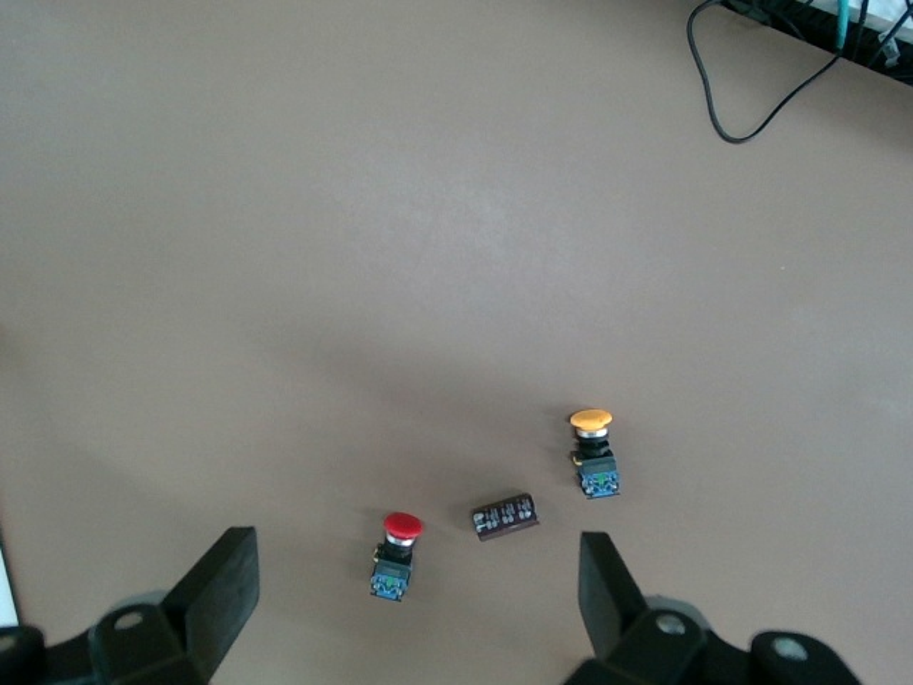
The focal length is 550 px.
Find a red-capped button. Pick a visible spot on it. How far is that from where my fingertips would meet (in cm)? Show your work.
Where the fingertips would meet: at (423, 545), depth: about 16.4 cm
Red-capped button: at (404, 527), depth: about 53.7 cm
Ahead = object depth - fingertip depth = 53.7 - 16.4 = 37.3 cm
Right of the fingertips: about -4.3 cm
Down from the fingertips: about 11.8 cm
Total distance = sqrt(ahead^2 + right^2 + down^2) = sqrt(37.3^2 + (-4.3)^2 + 11.8^2) = 39.4 cm
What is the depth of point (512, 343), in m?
0.541
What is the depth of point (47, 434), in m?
0.559
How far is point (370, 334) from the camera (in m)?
0.543
